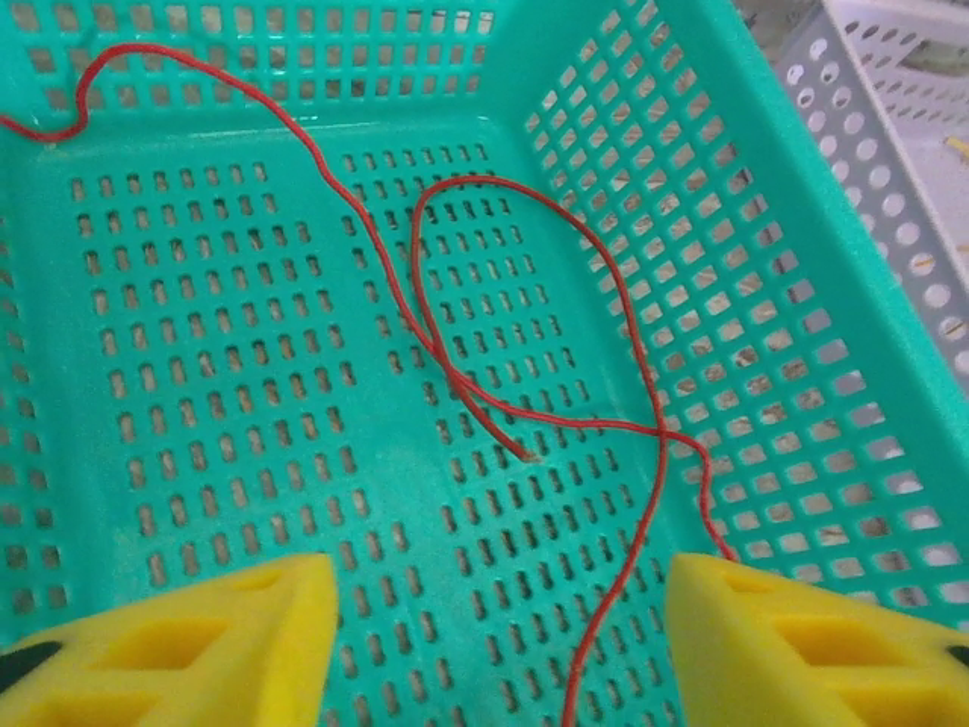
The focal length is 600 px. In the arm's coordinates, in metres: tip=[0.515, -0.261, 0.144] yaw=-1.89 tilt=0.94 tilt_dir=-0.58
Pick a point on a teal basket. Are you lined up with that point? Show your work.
Teal basket: at (223, 402)
Where the gripper would land if lowered vertically: (382, 617)
Error right in the image ≈ -0.059 m
Error up in the image ≈ 0.065 m
Image right, in the arm's axes = (cos(yaw), sin(yaw)) = (cos(-1.89), sin(-1.89)) = (-0.314, -0.949)
Image up, in the arm's axes = (-sin(yaw), cos(yaw)) = (0.949, -0.314)
Move = error right * image right + error up * image up = -0.059 * (-0.314, -0.949) + 0.065 * (0.949, -0.314) = (0.080, 0.036) m
Target = tip + move = (0.515, -0.261) + (0.080, 0.036) = (0.595, -0.225) m
Length of the move = sqrt(0.080^2 + 0.036^2) = 0.088 m
Lined up (within 0.02 m)? 0.088 >= 0.02, so no
